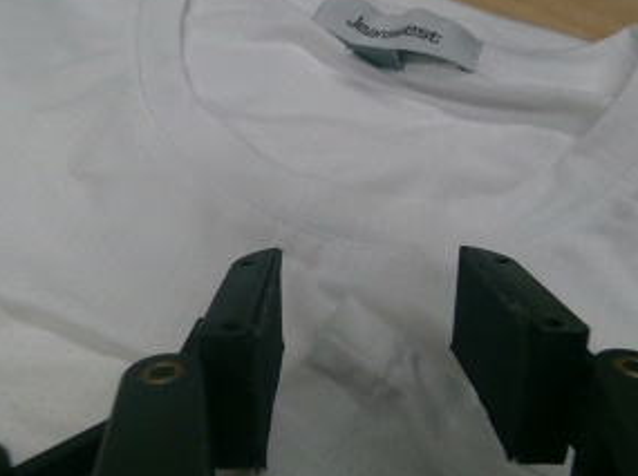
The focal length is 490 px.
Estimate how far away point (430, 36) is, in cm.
16.5
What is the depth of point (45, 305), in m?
0.12
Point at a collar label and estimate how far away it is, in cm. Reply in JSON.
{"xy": [397, 30], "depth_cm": 16.7}
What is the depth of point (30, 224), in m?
0.13
